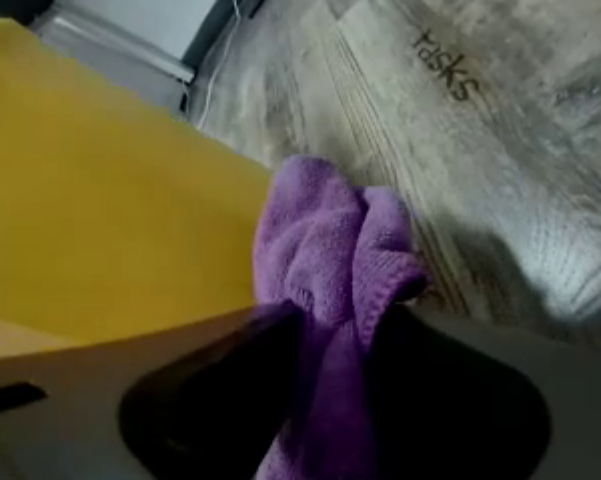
**Question:** What is the direct line distance between the spot at (359, 49) and the purple cloth at (325, 305)?
Options: 527 millimeters | 324 millimeters
**Answer:** 324 millimeters

**Question:** Estimate how far from the lens the purple cloth at (325, 305) is.
Options: 104 millimeters | 60 millimeters | 183 millimeters
**Answer:** 104 millimeters

**Question:** distance the spot at (353, 33) and the spot at (223, 57)
Options: 421 millimeters | 232 millimeters | 761 millimeters
**Answer:** 761 millimeters

**Question:** distance from camera to the spot at (117, 65)?
Options: 1059 millimeters | 281 millimeters | 545 millimeters | 144 millimeters
**Answer:** 1059 millimeters

